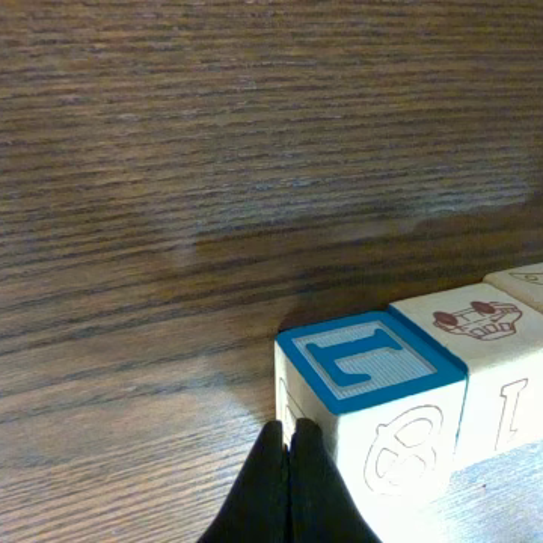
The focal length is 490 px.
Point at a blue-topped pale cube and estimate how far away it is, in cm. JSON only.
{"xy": [368, 382], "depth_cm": 9.5}
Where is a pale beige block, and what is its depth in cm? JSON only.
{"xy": [512, 346], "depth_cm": 10.3}
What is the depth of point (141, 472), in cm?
11.1
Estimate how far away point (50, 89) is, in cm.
7.7
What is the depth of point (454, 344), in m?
0.10
